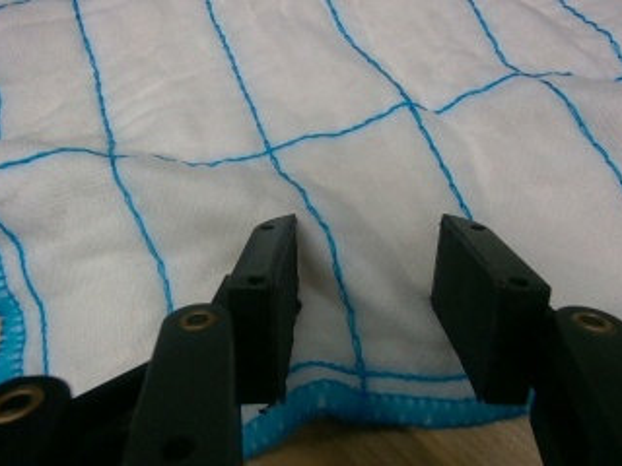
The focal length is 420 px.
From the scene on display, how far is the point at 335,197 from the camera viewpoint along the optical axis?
0.397ft

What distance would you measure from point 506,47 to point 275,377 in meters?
0.156

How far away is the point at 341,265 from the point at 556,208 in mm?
69

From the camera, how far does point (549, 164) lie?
5.09 inches

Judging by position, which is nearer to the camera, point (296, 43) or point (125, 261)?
point (125, 261)

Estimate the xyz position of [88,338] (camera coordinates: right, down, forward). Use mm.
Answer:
(-51, 24, 98)

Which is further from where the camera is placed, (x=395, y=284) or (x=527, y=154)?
(x=527, y=154)

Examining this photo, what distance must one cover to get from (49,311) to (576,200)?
0.144 metres

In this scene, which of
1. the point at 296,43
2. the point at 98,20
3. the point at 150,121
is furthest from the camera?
the point at 98,20

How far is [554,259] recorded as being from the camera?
0.112 meters

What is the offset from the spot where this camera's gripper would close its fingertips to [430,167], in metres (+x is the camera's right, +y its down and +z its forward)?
(0.024, -0.026, 0.017)

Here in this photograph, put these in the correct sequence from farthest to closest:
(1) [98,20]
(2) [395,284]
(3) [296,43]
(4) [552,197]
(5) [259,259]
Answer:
(1) [98,20] > (3) [296,43] > (4) [552,197] > (2) [395,284] > (5) [259,259]

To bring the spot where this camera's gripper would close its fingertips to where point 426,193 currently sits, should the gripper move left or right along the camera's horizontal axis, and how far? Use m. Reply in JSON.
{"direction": "right", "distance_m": 0.021}

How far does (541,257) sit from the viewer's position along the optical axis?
0.370ft

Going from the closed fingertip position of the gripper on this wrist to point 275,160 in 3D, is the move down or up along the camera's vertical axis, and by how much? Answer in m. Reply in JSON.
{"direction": "up", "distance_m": 0.029}

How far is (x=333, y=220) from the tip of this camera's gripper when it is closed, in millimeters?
12

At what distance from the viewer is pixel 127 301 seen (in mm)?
102

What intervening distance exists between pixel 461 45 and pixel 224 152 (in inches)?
4.07

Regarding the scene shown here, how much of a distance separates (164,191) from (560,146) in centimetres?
12.2

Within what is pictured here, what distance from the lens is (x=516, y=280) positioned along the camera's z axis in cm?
6.9

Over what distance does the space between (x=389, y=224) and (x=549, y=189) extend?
0.169 feet

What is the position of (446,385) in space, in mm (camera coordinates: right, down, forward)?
(31, 35, 94)

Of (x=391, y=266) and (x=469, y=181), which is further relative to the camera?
(x=469, y=181)

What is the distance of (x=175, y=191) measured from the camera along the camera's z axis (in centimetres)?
11.5

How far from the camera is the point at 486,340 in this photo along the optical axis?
0.071 m

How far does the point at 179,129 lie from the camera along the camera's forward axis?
142mm

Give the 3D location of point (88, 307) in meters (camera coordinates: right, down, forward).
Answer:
(-0.052, 0.018, 0.101)
